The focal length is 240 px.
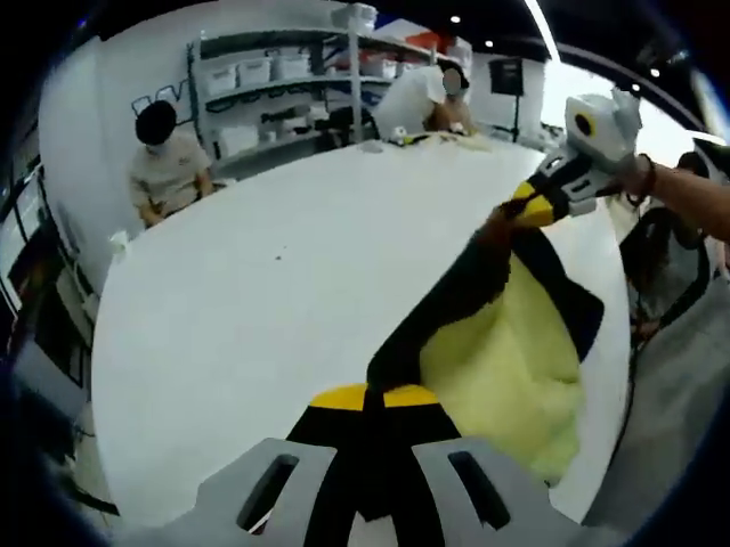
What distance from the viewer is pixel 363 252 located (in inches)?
16.16

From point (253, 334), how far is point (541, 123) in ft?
14.092

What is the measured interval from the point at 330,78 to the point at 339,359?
7.928ft

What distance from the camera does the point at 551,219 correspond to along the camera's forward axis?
182 mm

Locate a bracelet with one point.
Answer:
(647, 180)

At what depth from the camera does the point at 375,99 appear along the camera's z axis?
8.638 ft

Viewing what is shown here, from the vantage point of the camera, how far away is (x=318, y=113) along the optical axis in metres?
2.072

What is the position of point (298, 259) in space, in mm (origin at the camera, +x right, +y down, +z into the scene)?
(-123, -27, 401)

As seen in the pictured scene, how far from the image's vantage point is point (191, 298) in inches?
13.16

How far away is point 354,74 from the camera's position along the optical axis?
179.6cm

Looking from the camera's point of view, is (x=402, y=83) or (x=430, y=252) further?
(x=402, y=83)

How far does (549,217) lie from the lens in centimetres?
18.1

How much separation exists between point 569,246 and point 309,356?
0.570 meters

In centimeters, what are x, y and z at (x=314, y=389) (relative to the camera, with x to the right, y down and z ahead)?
(-6.0, 12.1, 23.3)

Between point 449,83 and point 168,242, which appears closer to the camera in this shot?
point 168,242

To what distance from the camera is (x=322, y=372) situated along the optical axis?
9.78 inches

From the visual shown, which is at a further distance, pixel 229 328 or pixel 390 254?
pixel 390 254

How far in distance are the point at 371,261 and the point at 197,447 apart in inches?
14.31
